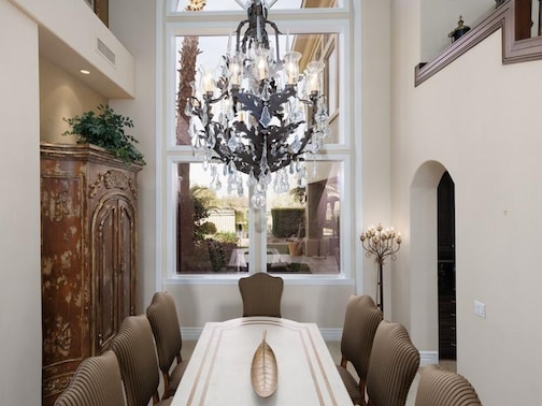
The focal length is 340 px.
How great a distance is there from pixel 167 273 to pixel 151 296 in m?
0.38

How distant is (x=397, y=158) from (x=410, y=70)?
106cm

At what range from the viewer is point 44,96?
125 inches

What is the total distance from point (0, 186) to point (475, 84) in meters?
3.60

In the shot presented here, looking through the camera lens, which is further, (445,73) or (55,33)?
(445,73)

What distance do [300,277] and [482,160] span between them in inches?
107

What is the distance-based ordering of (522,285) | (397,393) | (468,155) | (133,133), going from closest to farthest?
1. (397,393)
2. (522,285)
3. (468,155)
4. (133,133)

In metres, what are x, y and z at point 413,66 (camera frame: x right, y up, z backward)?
(1.64, 1.60, -4.13)

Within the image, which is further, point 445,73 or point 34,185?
point 445,73

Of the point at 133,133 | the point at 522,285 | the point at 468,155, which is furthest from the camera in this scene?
the point at 133,133

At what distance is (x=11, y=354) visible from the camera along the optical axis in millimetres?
2179

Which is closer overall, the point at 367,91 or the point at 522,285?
the point at 522,285

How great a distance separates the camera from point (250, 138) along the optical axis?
2343mm

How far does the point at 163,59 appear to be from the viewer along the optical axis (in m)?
4.63

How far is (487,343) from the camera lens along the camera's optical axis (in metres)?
2.79

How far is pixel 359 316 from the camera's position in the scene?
9.22 feet

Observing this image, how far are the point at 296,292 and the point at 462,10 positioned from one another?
389cm

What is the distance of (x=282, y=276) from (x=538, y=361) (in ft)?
9.87

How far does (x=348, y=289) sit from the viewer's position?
4781 mm

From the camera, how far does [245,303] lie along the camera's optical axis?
11.7ft

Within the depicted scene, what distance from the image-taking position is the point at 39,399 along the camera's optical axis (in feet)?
8.15

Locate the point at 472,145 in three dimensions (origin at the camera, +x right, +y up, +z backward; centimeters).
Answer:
(164, 47, -295)

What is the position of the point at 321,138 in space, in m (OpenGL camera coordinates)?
(0.33, 0.44, -2.37)
